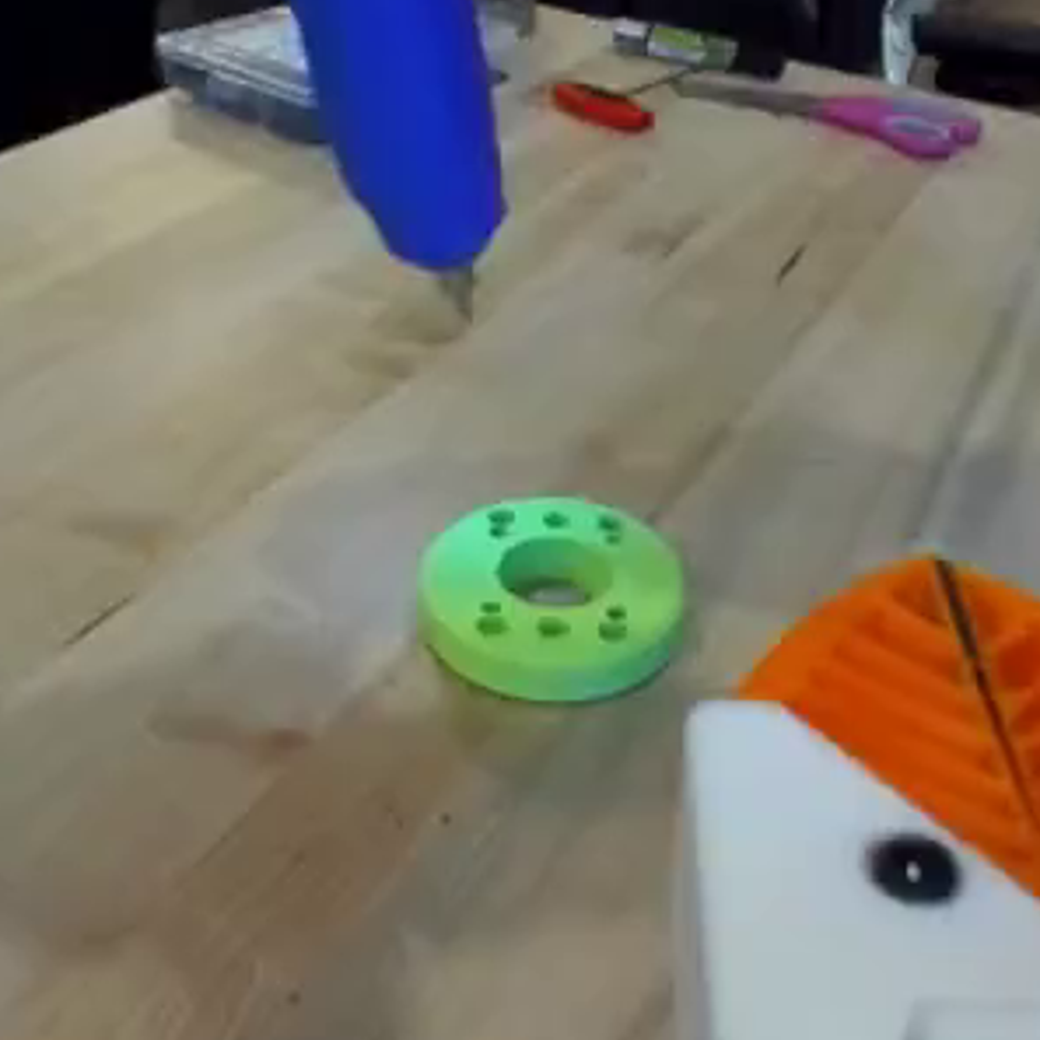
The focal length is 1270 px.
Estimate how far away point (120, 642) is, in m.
0.407
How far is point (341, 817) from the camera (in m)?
0.359
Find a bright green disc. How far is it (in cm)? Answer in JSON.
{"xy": [551, 576], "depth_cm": 44.0}
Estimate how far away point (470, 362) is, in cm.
56.8
